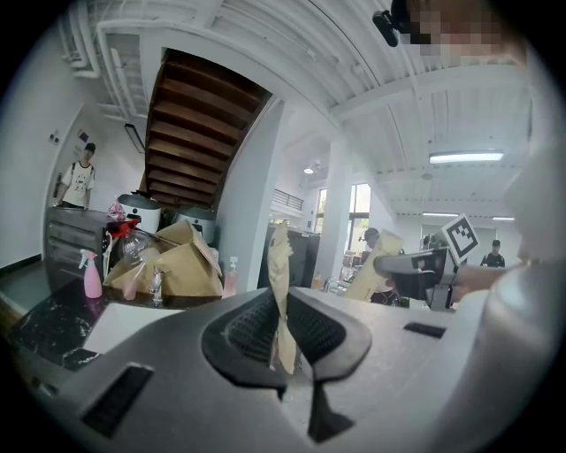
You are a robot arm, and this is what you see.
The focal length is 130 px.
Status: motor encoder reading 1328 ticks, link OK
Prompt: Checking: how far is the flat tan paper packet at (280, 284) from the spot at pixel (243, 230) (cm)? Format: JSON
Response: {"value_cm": 125}

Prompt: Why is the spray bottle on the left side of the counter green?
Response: It isn't green; it's pink.

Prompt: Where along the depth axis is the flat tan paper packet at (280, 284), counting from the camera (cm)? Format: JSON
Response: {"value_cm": 9}

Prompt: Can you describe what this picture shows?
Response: A fisheye view from a gripper holding a thin tan item, in a white-walled room with a cluttered dark counter, a staircase overhead and people in the background.

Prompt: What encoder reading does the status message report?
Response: 1328 ticks

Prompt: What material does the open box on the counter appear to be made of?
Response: Cardboard

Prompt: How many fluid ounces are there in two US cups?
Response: Two US cups contain 16 US fluid ounces.

